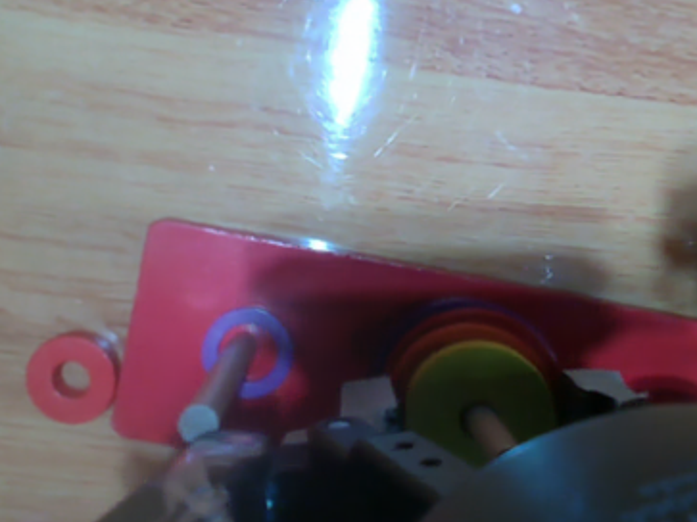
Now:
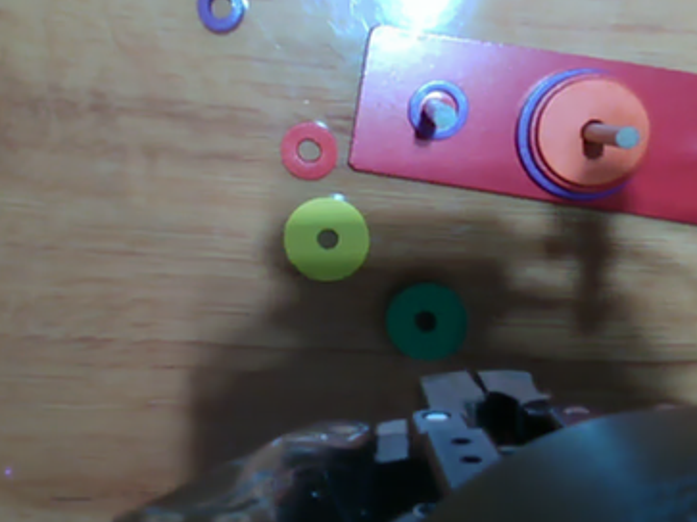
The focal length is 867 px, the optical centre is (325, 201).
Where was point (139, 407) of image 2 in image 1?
out of view
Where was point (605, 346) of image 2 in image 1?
out of view
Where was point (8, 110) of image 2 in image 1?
out of view
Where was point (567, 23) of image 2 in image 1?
[466, 201]
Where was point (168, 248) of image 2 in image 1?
out of view
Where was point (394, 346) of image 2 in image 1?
out of view
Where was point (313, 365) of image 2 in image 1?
out of view
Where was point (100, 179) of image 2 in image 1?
out of view
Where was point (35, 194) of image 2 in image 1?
out of view
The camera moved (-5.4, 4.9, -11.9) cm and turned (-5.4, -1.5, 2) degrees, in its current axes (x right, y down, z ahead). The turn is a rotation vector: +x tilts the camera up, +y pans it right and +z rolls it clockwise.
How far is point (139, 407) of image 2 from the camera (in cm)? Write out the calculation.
In image 1: out of view, so can't triangulate
Depth by eye ~ 38.5 cm
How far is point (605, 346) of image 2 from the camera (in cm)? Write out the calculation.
In image 1: out of view, so can't triangulate
Depth by eye ~ 37.3 cm
